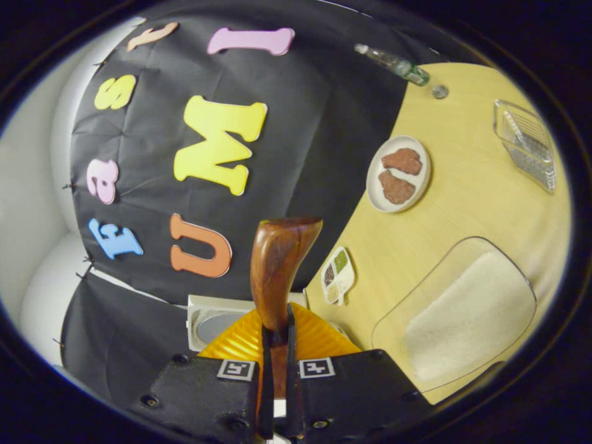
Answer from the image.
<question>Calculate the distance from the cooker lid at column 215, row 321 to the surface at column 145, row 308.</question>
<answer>0.798 meters</answer>
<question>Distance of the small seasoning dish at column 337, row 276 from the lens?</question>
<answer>0.612 meters</answer>
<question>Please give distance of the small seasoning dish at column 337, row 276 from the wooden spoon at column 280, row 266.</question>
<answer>0.577 meters</answer>
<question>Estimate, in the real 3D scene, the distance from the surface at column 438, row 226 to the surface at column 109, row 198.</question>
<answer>1.191 meters</answer>
